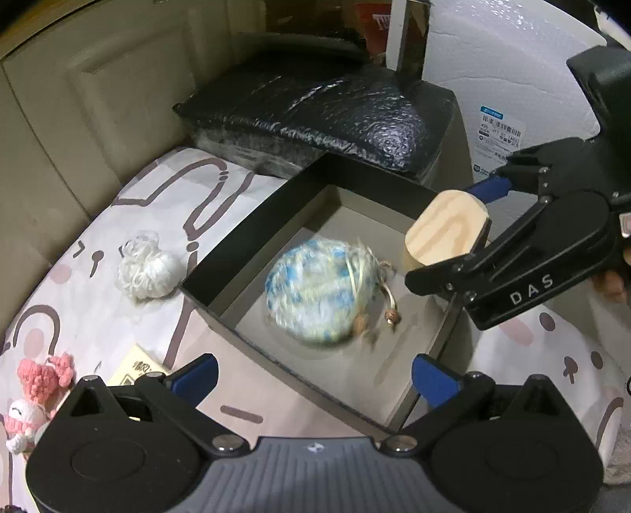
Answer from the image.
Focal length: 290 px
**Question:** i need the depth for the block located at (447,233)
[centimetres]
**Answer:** 18.1 cm

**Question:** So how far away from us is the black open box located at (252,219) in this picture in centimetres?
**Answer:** 23.8 cm

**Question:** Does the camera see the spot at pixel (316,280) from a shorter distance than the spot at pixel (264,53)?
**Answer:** yes

